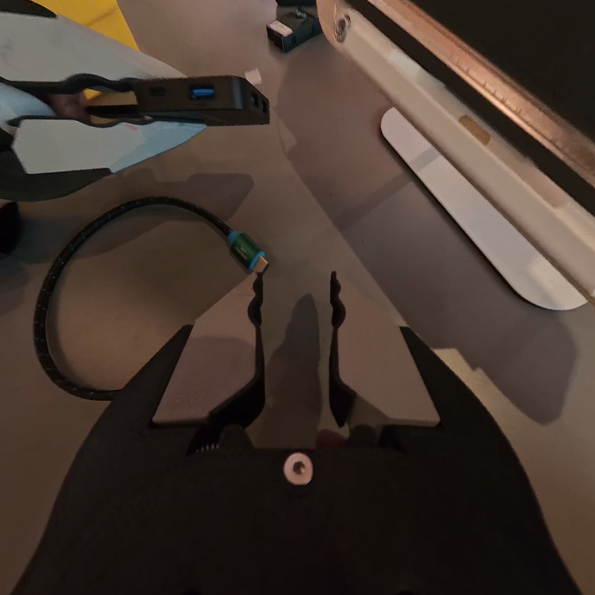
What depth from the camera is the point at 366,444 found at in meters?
0.057

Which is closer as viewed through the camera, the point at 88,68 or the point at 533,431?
the point at 88,68

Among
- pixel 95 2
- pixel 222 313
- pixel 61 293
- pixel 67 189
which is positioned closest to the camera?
pixel 222 313

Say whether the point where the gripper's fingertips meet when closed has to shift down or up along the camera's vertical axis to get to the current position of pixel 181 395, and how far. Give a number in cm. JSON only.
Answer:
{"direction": "down", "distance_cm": 4.1}

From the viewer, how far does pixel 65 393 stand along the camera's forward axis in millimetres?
182

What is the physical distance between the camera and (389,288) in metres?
0.190

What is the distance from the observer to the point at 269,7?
0.316 m

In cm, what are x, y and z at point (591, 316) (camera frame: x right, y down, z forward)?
(20.4, 1.3, 17.3)

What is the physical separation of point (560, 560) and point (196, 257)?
0.226 meters

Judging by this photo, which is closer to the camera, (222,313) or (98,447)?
(98,447)

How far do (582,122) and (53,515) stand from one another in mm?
195

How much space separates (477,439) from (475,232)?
18.8 cm

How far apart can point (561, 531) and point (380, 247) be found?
0.649 ft

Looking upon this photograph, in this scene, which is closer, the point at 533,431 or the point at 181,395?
the point at 181,395

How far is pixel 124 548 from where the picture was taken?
4.0cm

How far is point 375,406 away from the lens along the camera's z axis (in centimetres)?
6.6

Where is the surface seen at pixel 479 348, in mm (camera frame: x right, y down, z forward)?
(125, 35, 172)

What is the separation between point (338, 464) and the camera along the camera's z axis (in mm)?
50

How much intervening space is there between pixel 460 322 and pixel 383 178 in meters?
0.137

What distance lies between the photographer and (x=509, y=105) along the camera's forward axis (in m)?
0.108

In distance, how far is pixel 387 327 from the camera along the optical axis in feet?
0.305

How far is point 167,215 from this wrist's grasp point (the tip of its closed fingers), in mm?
151

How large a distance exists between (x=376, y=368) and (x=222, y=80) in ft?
0.479

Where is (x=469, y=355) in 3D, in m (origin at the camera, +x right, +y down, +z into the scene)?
(0.118, 0.040, 0.171)

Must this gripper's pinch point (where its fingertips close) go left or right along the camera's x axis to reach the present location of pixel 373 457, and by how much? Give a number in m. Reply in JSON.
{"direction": "right", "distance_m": 0.016}

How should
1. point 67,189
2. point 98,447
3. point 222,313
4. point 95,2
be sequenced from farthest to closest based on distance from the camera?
point 95,2, point 67,189, point 222,313, point 98,447

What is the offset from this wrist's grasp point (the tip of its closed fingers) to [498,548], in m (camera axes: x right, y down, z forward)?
(0.033, 0.055, -0.113)
